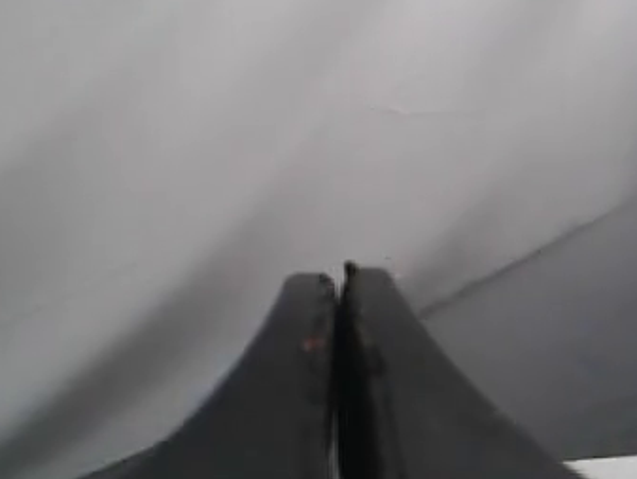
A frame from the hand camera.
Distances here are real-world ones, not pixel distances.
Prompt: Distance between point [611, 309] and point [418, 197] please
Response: ~28.7 cm

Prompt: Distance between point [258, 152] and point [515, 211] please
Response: ~30.2 cm

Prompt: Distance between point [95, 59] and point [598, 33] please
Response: ~52.7 cm

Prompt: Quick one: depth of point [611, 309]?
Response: ~111.1 cm

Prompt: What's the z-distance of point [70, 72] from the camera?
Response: ~87.6 cm

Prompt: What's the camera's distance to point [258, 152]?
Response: ~94.3 cm

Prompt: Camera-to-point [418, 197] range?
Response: ~100.5 cm

